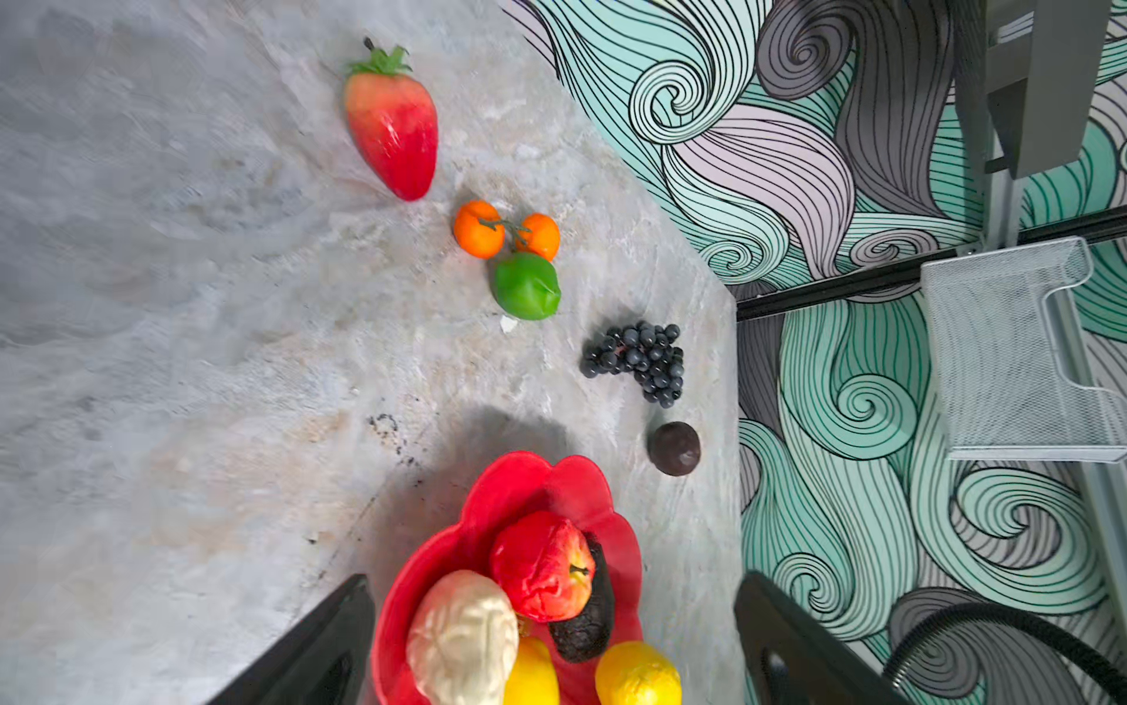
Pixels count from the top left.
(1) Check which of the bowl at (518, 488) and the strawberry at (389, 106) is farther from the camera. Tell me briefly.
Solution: The bowl, by depth.
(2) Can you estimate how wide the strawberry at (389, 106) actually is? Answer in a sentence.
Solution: I'd estimate 5.6 centimeters.
